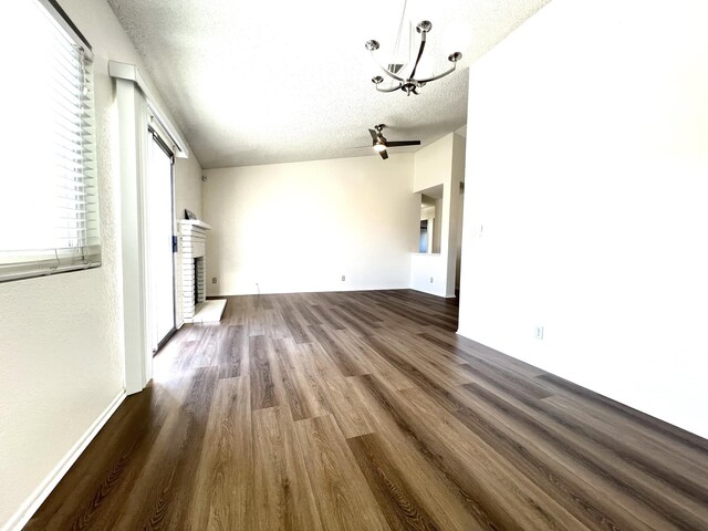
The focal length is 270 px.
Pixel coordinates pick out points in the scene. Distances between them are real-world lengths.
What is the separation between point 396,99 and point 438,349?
3.00m

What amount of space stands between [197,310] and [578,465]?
4.18 meters

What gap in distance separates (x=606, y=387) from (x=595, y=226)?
1.07 m

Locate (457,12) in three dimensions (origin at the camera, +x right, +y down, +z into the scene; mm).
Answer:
(821, -2007, 2141)

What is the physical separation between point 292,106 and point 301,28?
47.8 inches

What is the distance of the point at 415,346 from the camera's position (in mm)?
2588

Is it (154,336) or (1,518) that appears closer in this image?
(1,518)

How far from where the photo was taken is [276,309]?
4137mm

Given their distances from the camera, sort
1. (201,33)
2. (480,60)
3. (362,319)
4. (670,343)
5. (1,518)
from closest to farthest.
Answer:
(1,518) → (670,343) → (201,33) → (480,60) → (362,319)

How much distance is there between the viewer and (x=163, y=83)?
2592 millimetres

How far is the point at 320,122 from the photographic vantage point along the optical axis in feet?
12.6

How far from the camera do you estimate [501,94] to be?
2496 mm

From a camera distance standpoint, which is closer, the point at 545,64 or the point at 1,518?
the point at 1,518

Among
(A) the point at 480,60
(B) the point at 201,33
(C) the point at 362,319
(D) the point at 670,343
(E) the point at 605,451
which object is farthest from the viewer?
(C) the point at 362,319

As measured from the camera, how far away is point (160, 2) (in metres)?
1.78

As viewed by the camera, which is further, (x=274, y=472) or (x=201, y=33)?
(x=201, y=33)

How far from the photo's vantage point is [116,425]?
56.0 inches

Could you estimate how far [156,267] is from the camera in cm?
253

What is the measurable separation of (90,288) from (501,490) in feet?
6.72

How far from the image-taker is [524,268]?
229cm

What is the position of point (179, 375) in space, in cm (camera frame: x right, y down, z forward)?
(-128, 81, 198)

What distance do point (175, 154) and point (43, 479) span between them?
292 centimetres

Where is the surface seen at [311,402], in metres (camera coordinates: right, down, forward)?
(-0.26, 0.84, 1.65)
